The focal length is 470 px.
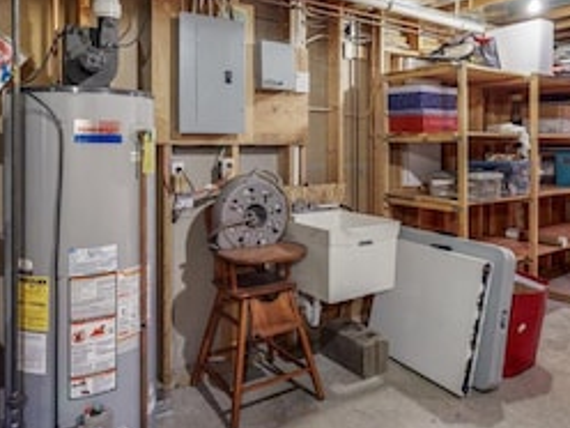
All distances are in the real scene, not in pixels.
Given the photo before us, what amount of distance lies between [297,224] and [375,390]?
3.24ft

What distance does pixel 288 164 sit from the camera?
9.77 feet

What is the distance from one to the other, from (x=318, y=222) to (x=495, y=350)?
45.2 inches

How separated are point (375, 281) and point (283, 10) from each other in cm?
174

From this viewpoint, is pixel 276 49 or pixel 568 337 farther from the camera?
pixel 568 337

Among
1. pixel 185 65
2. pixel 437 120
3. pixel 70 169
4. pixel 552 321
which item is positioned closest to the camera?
pixel 70 169

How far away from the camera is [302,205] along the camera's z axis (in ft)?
9.63

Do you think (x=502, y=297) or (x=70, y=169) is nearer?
(x=70, y=169)

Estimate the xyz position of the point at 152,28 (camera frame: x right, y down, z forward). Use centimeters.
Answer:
(-68, -98, 230)

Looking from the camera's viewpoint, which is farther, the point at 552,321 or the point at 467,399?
the point at 552,321

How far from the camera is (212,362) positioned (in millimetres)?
2895

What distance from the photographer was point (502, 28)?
334 centimetres

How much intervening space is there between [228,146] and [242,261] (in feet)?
2.45

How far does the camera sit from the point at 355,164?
342 cm

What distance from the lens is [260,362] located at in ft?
9.58

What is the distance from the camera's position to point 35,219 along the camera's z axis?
1.74 m

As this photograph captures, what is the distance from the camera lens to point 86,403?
1876 millimetres

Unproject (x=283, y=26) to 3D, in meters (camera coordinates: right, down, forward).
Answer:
(0.00, -1.23, 2.84)

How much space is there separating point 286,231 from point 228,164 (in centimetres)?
49

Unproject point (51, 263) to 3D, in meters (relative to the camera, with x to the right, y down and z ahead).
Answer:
(-0.85, 0.15, 1.76)

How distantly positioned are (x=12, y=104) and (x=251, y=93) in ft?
4.37

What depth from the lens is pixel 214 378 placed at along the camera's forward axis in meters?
2.77

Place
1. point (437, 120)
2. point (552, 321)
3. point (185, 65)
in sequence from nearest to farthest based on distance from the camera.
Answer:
point (185, 65), point (437, 120), point (552, 321)
